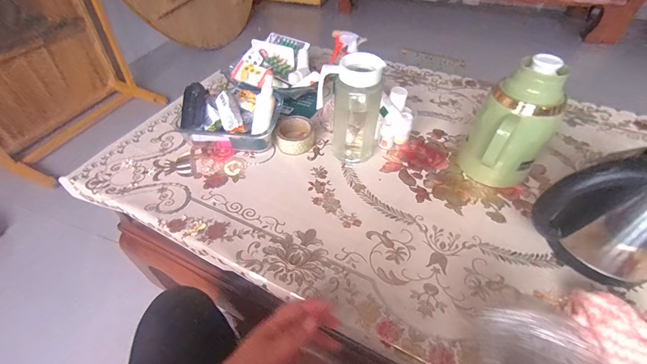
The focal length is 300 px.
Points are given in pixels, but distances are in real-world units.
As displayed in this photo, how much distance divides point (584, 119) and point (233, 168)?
84.9cm

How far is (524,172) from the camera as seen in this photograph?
57.6 cm

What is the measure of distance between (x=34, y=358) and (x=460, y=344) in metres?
1.469

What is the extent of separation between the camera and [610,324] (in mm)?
395

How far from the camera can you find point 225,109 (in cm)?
62.5

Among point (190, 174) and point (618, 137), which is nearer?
point (190, 174)

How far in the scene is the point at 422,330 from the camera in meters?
0.422

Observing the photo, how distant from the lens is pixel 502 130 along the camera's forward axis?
0.491 m

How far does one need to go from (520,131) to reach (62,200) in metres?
1.746

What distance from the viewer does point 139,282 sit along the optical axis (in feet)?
4.110

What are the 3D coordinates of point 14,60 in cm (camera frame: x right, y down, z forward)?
(-127.8, -50.2, 122.8)

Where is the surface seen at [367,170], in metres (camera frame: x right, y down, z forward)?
(0.091, -0.023, 0.629)

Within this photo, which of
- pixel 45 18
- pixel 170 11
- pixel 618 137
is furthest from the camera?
pixel 170 11

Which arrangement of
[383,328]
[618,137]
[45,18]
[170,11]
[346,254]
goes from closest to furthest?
1. [383,328]
2. [346,254]
3. [618,137]
4. [45,18]
5. [170,11]

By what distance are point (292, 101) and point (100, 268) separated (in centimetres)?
103.4

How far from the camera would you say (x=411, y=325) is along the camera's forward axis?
42.6cm

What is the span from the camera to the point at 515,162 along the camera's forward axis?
561 mm

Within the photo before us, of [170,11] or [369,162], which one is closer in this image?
[369,162]

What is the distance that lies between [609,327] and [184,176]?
0.719 m

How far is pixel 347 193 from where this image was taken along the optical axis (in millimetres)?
588

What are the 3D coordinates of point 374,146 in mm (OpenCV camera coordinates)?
(112, -79, 674)

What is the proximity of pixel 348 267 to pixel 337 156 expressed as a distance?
25.2 cm

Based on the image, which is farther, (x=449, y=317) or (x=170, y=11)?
(x=170, y=11)
